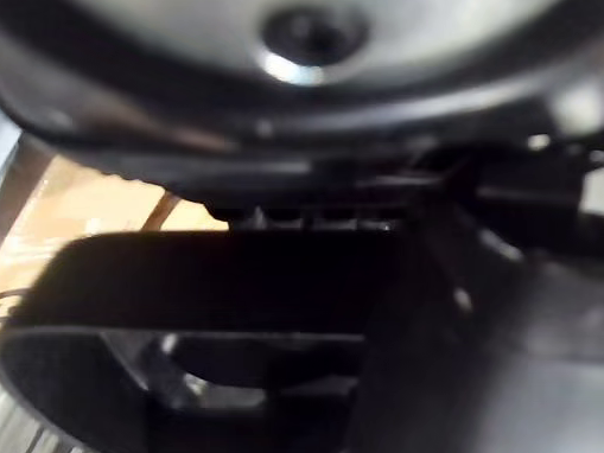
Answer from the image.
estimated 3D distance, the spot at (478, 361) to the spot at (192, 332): 6.1 cm
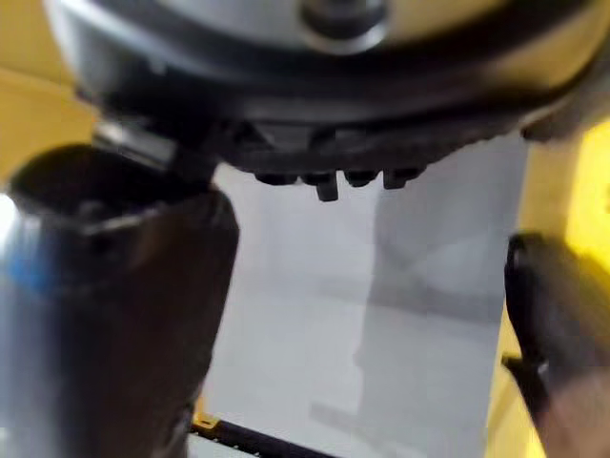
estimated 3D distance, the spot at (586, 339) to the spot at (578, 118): 5.5 cm
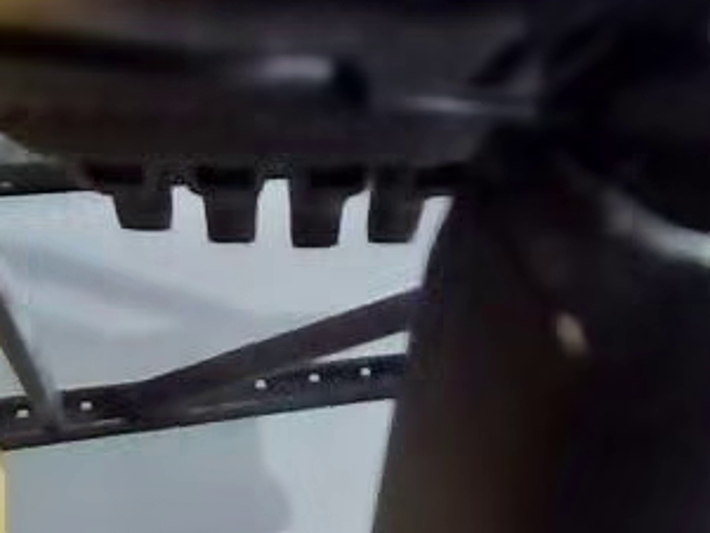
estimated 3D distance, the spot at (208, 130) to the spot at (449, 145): 1.9 cm
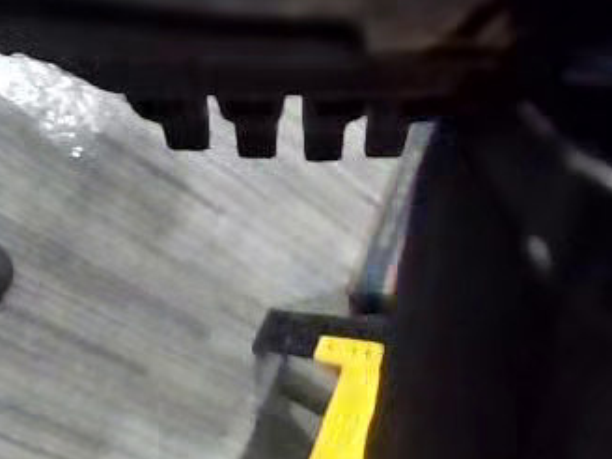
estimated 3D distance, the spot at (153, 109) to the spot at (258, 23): 4.7 cm
